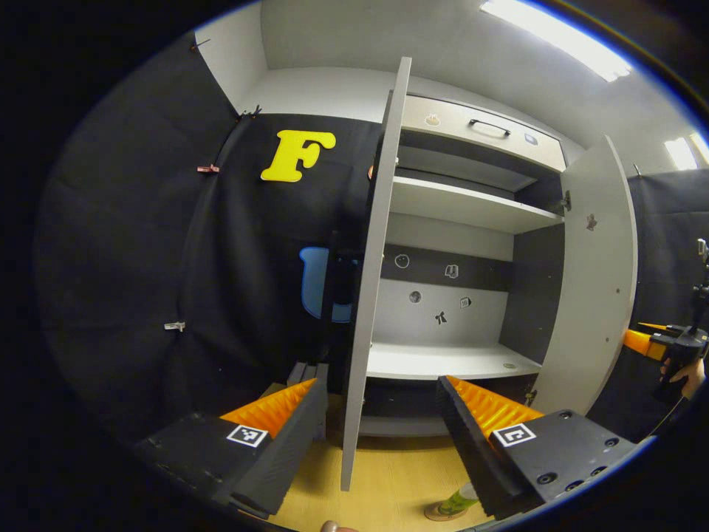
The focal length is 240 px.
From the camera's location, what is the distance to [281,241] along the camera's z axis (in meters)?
0.872

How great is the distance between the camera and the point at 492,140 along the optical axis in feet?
1.433

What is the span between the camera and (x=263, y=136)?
2.772 ft

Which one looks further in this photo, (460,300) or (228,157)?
(228,157)

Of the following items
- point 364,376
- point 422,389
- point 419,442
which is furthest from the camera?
point 422,389

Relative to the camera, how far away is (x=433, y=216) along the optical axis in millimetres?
698

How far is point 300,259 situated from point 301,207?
9.08 inches

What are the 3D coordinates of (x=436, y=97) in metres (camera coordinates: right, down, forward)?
(0.201, -0.521, 0.453)

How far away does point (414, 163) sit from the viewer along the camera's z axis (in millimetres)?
656

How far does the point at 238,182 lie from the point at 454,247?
869 millimetres

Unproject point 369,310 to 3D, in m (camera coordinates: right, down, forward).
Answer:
(0.011, 0.039, 0.180)

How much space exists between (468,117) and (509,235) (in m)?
0.475

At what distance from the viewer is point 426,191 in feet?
1.621

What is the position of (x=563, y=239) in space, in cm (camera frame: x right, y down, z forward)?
(52.3, -8.3, 42.2)

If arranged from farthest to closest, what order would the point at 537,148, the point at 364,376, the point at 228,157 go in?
1. the point at 228,157
2. the point at 537,148
3. the point at 364,376

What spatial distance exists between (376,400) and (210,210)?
3.189 feet

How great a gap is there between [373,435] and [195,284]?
0.876 meters

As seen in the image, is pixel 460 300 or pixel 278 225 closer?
pixel 460 300

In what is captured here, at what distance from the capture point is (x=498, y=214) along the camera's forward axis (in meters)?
0.533

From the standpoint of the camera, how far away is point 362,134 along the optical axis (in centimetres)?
90.7

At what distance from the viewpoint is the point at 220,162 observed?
2.582 feet

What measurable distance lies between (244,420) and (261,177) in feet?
3.181
